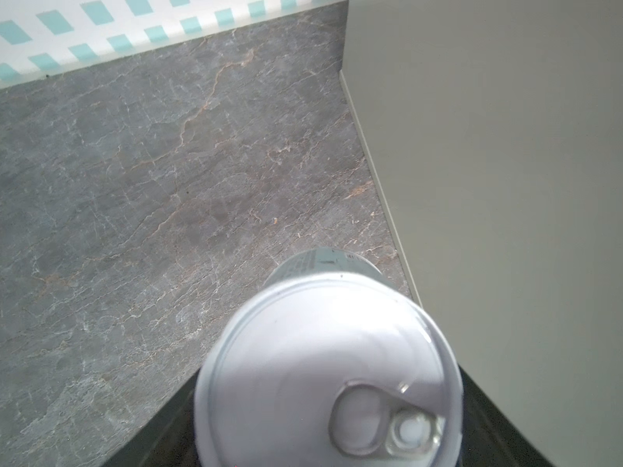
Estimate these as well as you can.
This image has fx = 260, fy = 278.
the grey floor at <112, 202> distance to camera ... 0.390 metres
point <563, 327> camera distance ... 0.138 metres
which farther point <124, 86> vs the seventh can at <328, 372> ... Point <124, 86>
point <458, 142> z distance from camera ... 0.185 metres
